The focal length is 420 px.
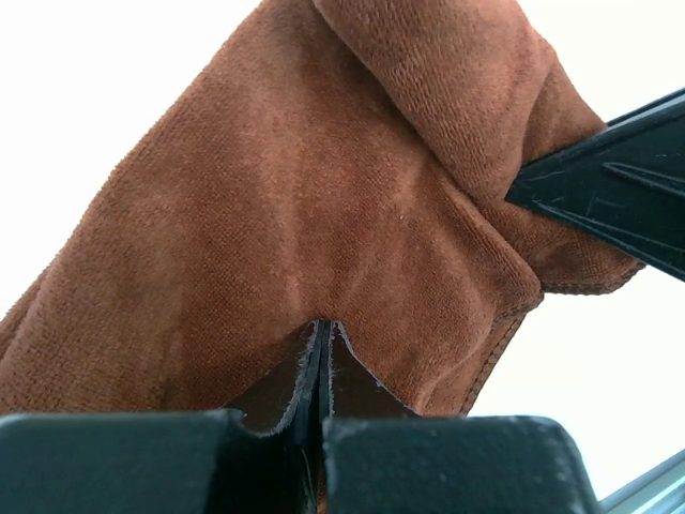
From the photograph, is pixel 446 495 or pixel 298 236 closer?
pixel 446 495

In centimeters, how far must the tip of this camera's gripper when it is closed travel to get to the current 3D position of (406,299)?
3.1

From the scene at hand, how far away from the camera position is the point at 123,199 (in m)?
0.109

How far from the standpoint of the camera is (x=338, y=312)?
0.468 feet

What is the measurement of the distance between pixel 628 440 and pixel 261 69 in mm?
292

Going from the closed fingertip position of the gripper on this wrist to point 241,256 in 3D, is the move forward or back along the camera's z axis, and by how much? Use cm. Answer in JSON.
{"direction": "back", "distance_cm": 2.5}

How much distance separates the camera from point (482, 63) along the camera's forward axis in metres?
0.129

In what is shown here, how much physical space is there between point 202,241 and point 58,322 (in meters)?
0.041

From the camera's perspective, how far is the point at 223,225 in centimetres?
12.1

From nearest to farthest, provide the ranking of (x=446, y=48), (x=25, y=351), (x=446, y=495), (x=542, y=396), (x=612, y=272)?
(x=446, y=495), (x=25, y=351), (x=446, y=48), (x=612, y=272), (x=542, y=396)

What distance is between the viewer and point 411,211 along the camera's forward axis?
0.149 metres

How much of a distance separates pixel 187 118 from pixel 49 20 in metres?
0.046

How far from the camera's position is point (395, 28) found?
11.8 cm

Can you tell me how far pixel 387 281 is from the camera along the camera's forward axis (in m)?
0.150

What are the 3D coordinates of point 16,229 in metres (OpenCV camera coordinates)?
(-0.091, -0.008, 0.113)

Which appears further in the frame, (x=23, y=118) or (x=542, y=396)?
(x=542, y=396)

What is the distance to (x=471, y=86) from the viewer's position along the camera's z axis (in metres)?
0.130

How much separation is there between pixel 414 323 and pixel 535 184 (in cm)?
6.9

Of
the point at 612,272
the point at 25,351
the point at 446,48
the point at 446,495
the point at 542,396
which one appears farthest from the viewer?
the point at 542,396

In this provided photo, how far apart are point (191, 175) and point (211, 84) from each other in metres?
0.026

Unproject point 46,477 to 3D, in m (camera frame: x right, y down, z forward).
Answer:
(-0.022, 0.016, 0.030)

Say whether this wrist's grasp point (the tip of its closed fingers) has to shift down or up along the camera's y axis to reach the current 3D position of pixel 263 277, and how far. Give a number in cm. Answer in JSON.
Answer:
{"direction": "up", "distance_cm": 1.9}

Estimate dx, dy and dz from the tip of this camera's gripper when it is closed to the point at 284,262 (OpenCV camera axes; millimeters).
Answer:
(-12, -24, -18)

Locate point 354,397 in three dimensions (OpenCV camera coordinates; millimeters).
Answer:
(1, 27, 83)

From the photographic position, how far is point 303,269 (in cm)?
13.5

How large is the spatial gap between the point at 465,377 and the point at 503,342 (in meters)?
0.023

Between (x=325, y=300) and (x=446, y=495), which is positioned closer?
(x=446, y=495)
